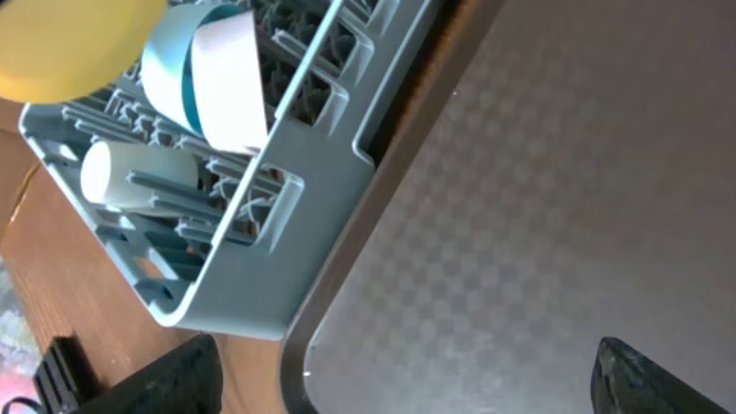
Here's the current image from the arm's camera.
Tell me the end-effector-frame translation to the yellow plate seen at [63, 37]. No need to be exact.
26 centimeters left, 3 centimeters up, 32 centimeters forward.
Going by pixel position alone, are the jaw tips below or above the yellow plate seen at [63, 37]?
Below.
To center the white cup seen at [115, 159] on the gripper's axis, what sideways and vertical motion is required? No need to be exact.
26 centimeters left, 8 centimeters down.
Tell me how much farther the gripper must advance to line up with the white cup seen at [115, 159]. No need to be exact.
34 centimeters.
